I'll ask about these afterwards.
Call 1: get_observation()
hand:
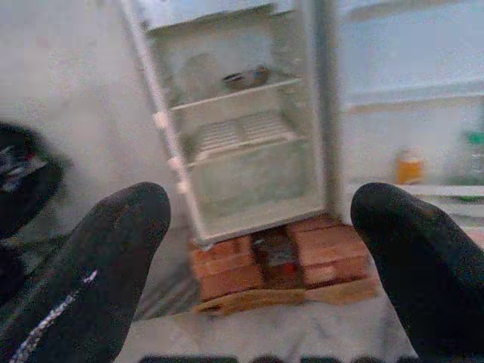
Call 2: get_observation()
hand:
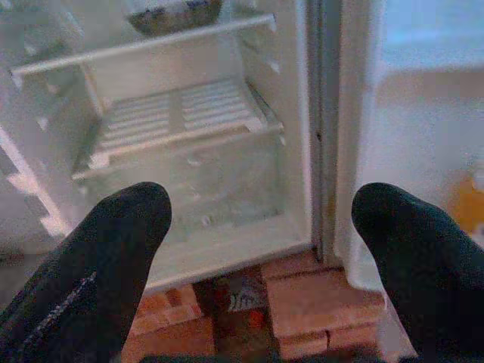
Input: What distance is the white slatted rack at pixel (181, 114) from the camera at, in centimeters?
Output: 57.4
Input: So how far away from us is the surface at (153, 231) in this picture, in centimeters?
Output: 9.1
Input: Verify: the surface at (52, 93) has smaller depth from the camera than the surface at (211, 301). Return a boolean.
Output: True
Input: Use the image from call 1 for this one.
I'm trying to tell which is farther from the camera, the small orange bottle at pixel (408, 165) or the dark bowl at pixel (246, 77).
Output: dark bowl
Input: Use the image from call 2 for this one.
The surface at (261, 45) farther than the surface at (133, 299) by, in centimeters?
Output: 46.1
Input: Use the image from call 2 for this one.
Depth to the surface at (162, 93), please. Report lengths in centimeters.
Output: 68.6
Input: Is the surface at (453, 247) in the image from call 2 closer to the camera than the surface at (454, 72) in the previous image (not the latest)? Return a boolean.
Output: True
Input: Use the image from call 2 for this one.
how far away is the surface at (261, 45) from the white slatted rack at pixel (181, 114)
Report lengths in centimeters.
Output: 19.0
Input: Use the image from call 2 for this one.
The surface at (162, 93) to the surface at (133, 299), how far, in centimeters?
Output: 66.8
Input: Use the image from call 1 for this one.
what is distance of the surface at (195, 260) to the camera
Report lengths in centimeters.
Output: 101.9
